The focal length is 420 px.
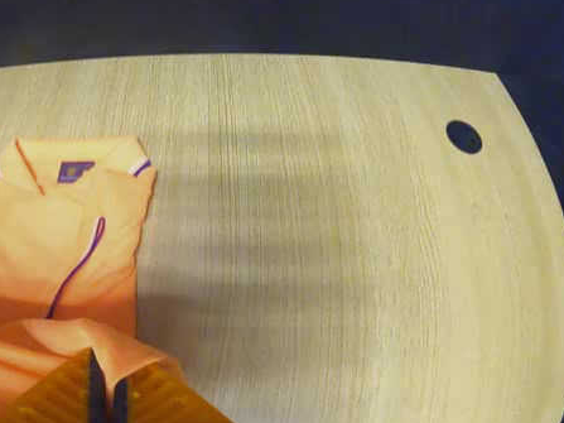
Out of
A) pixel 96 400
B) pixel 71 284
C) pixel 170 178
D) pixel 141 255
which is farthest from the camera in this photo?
pixel 170 178

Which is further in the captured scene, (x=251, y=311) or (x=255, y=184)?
(x=255, y=184)

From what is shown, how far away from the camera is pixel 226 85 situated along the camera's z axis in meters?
0.49

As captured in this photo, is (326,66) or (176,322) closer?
(176,322)

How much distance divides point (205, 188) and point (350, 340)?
0.725ft

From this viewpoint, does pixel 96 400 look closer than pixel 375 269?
Yes

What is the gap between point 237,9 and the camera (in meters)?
0.42

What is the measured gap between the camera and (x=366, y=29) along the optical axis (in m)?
0.47

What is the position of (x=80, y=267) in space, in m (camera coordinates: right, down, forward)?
(-0.178, 0.060, 0.328)

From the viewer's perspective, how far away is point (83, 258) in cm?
33.3

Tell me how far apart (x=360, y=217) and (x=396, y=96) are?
215 millimetres

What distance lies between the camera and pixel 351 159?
44.9cm

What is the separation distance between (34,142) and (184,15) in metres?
0.26

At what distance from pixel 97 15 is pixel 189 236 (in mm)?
326

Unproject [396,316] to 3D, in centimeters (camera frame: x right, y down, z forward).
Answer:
(11.8, 10.8, 36.4)

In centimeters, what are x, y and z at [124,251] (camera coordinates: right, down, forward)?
(-14.2, 4.3, 34.7)

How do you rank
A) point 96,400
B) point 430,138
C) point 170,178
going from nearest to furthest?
point 96,400, point 170,178, point 430,138

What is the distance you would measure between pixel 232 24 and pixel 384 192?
28.3cm

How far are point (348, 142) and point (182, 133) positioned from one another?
194 mm

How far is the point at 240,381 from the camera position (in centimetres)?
31.3

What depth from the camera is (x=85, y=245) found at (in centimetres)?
33.8

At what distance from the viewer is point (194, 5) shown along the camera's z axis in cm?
41.4

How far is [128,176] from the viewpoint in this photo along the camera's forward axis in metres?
0.38
